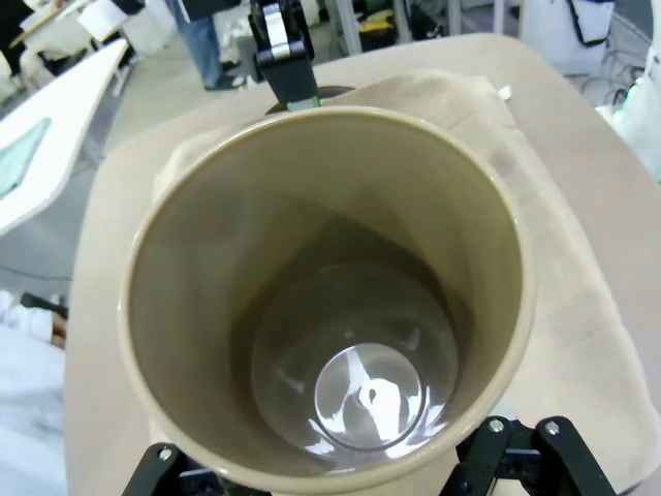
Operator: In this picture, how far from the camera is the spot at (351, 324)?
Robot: 0.160 meters
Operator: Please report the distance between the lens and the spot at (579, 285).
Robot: 0.212 meters
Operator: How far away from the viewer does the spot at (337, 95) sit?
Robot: 0.345 meters
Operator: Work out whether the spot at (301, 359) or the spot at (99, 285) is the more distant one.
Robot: The spot at (99, 285)
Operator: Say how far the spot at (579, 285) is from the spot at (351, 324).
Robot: 0.166 meters
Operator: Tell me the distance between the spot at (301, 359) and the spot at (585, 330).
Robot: 0.182 meters
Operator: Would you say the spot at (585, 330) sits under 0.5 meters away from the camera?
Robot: Yes
